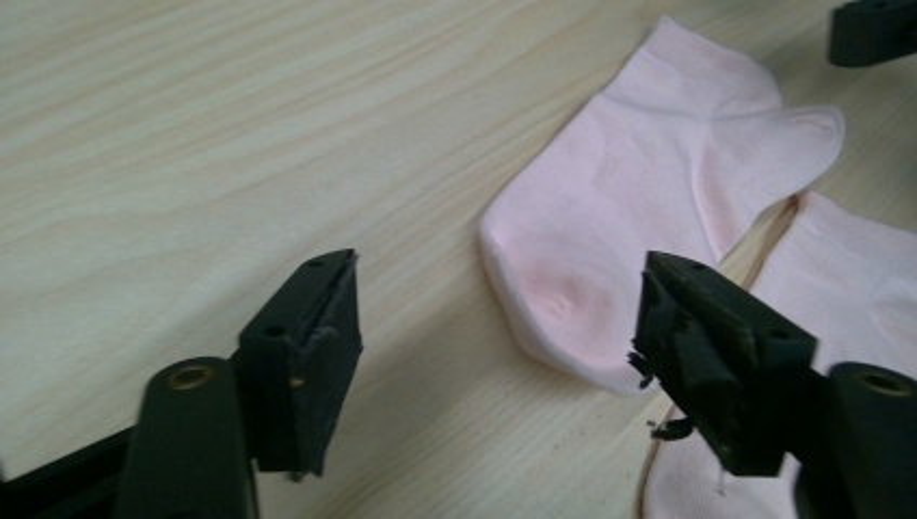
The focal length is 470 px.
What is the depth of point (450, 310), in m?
0.147
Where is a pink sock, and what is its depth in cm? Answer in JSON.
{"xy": [682, 152], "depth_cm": 19.2}
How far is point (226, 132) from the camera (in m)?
0.148
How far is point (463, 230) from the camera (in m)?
0.157
